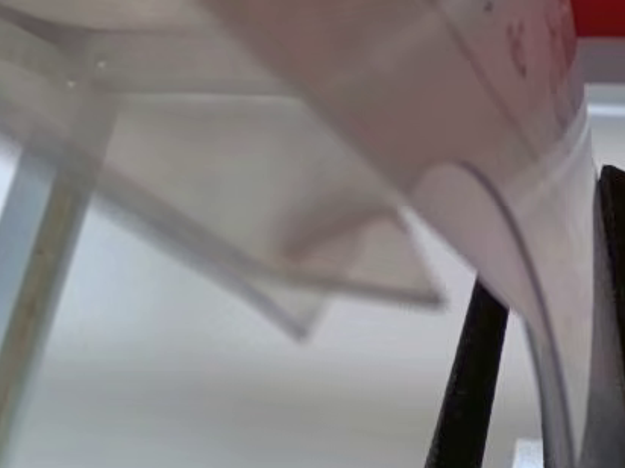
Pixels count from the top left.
Query: Please compute the straight-line distance between the surface at (178,382) and the surface at (296,418).
Result: around 2.6 inches
Query: How far does the camera sit from the surface at (131,379)?
Result: around 20.2 inches
Query: How far from the camera would you say the surface at (178,382) is?
Result: around 19.8 inches
Query: From where this photo was taken, how far away is the surface at (296,418)?
Result: around 18.6 inches
Query: How far away does the surface at (326,436) sit from the point where this was shot?
Result: around 18.3 inches
Query: Q: distance between the surface at (116,261) and the surface at (153,352)?
Result: around 2.0 inches
Query: What's the depth to the surface at (150,282)?
Result: around 20.3 inches
Query: What's the camera depth reading for the surface at (153,352)?
Result: around 20.1 inches
